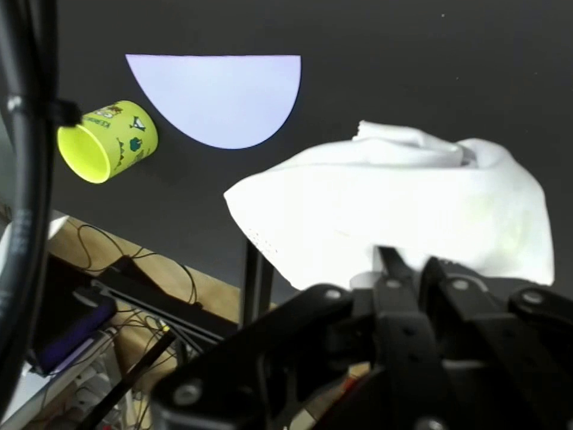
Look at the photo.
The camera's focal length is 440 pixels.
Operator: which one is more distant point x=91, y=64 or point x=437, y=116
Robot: point x=91, y=64
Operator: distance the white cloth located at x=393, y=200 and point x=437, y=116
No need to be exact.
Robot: 337 millimeters
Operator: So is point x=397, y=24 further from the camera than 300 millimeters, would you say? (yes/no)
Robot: yes
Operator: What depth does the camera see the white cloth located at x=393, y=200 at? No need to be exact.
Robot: 155 millimeters
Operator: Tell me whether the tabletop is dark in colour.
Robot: Yes, it is
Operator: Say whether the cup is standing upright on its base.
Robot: No, it isn't
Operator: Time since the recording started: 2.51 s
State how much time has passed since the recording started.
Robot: 2.51 s
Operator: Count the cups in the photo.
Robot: One
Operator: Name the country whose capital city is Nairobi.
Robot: Kenya
